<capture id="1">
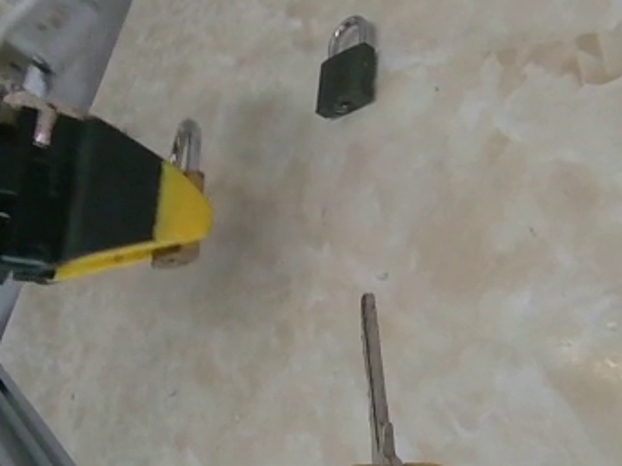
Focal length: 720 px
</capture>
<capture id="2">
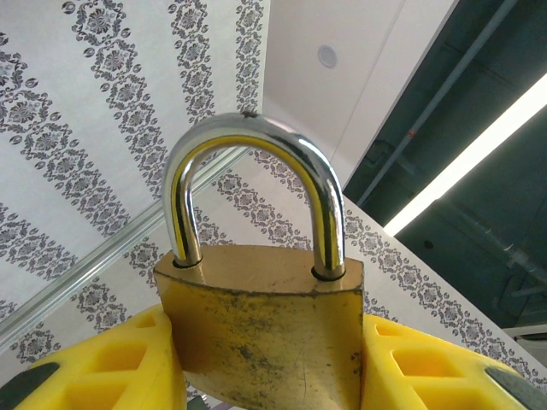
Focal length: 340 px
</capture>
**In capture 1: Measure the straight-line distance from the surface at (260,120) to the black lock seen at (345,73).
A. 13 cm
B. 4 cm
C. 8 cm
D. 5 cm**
C.

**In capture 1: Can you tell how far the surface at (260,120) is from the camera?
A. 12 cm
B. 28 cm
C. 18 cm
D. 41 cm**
D.

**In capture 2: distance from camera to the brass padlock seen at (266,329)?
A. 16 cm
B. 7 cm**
B.

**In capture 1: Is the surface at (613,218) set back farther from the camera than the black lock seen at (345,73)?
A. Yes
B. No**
B.

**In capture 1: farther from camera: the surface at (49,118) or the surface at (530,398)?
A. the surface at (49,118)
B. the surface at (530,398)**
A.

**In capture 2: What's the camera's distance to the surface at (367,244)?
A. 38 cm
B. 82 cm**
B.

